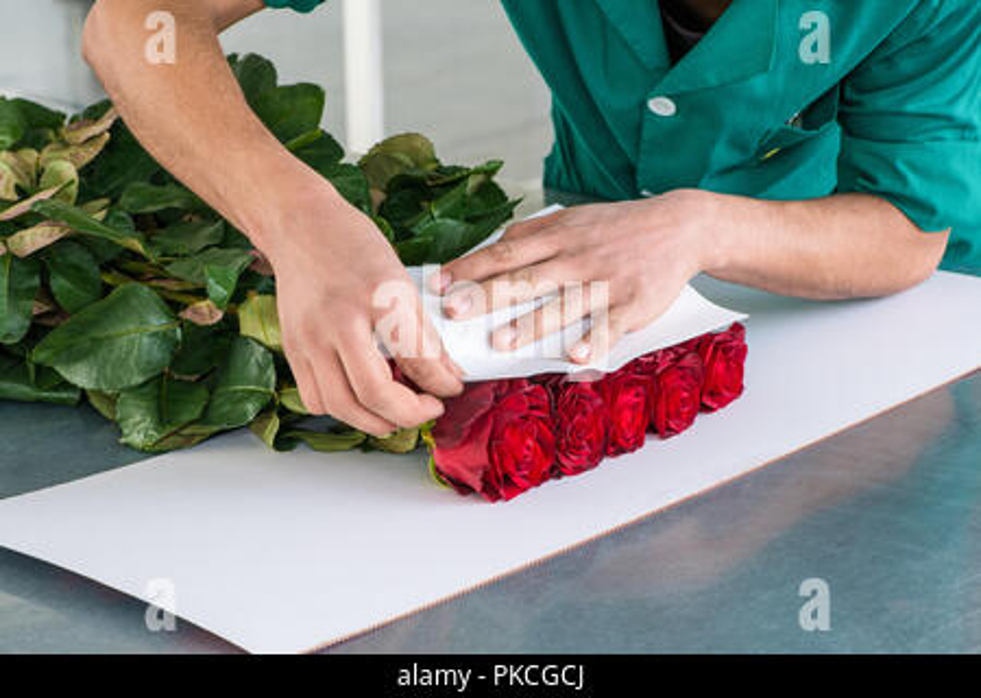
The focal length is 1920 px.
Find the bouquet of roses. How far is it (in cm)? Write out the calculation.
Location: (580, 415)
Opposite edges: (432, 463), (744, 363)
Size in pixels = √((744 - 432)² + (463 - 363)²) = 328 px
Real size ≈ 22.3 cm
Distance from the camera = focal length × real size / size in pixels = 1920 × 22.3 / 328 = 130.5 cm
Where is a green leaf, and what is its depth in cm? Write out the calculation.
Location: (114, 341)
Opposite edges: (38, 363), (177, 321)
Size in pixels = √((177 - 38)² + (363 - 321)²) = 145 px
Real size ≈ 10.3 cm
Distance from the camera = focal length × real size / size in pixels = 1920 × 10.3 / 145 = 136.4 cm
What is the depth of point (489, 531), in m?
1.249
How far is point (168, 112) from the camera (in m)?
1.457
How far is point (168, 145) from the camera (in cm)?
145.9
